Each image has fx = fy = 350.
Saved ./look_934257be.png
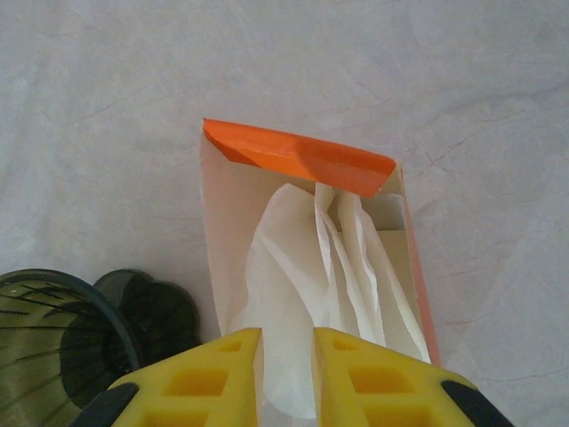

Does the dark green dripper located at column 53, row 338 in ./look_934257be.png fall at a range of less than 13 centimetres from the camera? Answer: no
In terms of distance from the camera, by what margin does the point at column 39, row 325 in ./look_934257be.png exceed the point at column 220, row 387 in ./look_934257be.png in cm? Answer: 10.8 centimetres
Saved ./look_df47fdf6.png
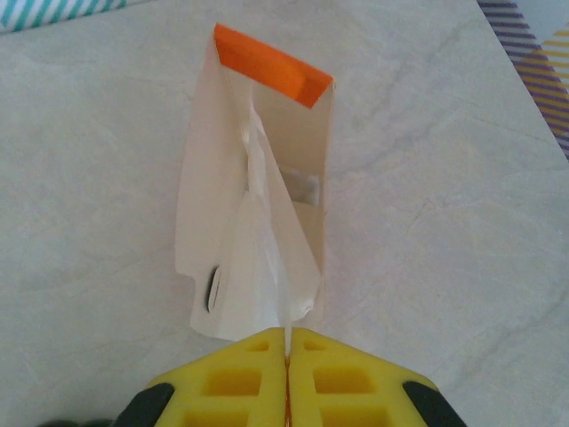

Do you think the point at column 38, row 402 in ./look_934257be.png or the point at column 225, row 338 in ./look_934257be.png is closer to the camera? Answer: the point at column 225, row 338 in ./look_934257be.png
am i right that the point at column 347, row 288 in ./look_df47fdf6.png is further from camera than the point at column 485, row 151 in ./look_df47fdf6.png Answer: no
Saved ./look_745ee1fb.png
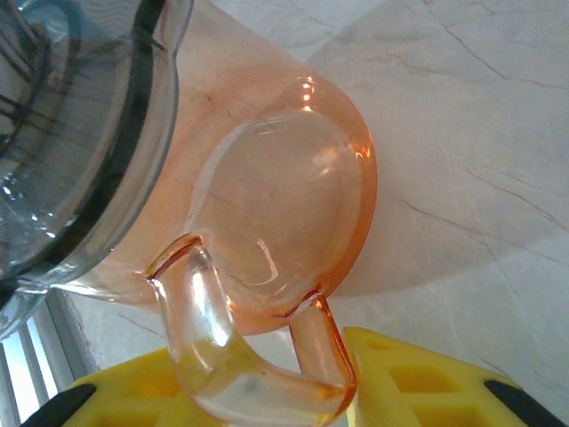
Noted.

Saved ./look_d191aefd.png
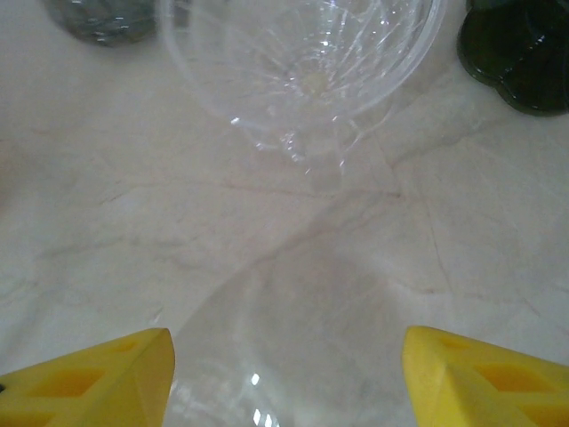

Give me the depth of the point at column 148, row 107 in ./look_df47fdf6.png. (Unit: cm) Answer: 25.7 centimetres
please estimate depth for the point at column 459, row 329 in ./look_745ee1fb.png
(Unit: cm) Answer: 10.0 centimetres
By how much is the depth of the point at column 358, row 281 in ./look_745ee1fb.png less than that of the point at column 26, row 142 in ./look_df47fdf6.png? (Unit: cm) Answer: 12.1 centimetres
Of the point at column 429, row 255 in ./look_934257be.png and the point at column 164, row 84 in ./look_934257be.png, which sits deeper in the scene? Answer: the point at column 164, row 84 in ./look_934257be.png
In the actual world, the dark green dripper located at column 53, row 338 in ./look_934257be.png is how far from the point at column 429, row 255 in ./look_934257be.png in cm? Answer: 21.4 centimetres
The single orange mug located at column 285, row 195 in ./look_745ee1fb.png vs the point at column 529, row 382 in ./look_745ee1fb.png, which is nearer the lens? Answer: the point at column 529, row 382 in ./look_745ee1fb.png
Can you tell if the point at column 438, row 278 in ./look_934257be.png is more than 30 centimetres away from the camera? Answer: no
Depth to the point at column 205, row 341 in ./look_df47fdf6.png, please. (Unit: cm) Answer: 22.8 centimetres
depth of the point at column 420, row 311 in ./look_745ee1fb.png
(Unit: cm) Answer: 10.7 centimetres
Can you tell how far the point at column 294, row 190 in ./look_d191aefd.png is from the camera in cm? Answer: 20.2 centimetres
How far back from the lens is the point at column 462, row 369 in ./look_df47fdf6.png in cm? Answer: 24.7 centimetres
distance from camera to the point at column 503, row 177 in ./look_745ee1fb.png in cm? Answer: 10.3 centimetres
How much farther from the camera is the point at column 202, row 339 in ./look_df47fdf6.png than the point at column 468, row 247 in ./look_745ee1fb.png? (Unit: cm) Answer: 12.3 centimetres
